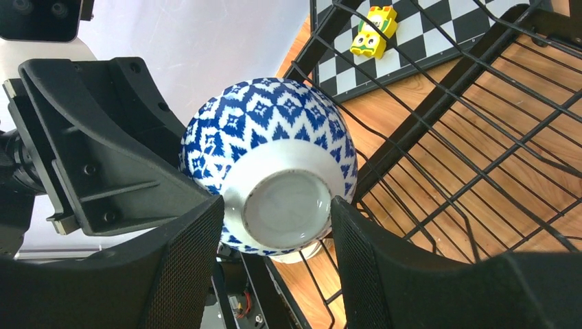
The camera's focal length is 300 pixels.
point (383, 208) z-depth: 40 centimetres
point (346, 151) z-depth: 17 centimetres
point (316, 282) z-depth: 44 centimetres
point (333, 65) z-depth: 49 centimetres
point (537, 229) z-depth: 28 centimetres
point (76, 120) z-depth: 14 centimetres
